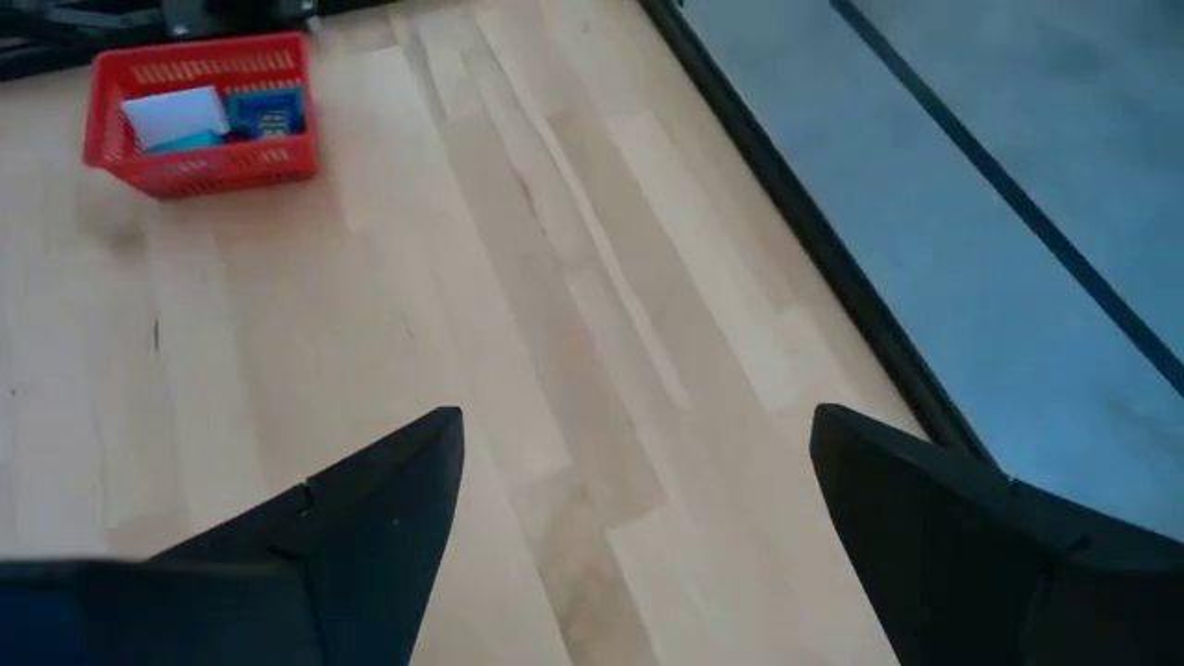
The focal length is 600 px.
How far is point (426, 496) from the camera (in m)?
0.088
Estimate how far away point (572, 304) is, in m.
0.455
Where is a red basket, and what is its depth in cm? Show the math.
Pixel: (245, 63)
Edges: (189, 42), (205, 193)
Apparent span = √((205 − 189)² + (193 − 42)²) = 152 px
Real span ≈ 11.9 cm
Depth = focal length × real span / apparent span = 600 × 11.9 / 152 = 47.0 cm
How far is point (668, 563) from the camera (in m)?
0.381
